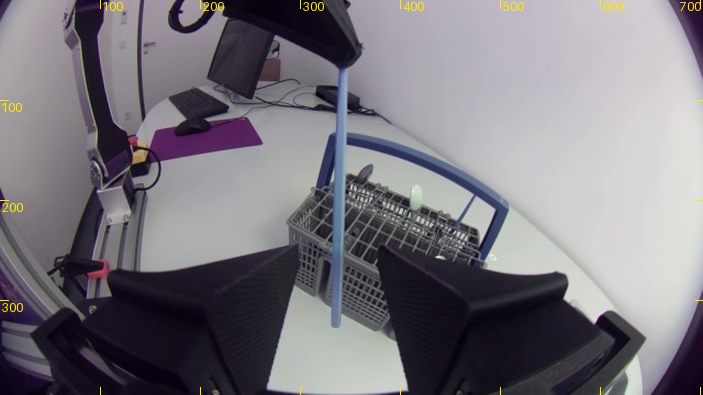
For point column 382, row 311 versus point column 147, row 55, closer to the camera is point column 382, row 311.
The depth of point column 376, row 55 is 40.3 inches.
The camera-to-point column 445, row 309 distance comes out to 2.4 inches.
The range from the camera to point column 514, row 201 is 24.4 inches.
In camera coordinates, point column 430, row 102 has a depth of 33.0 inches.
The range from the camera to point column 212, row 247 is 14.2 inches.
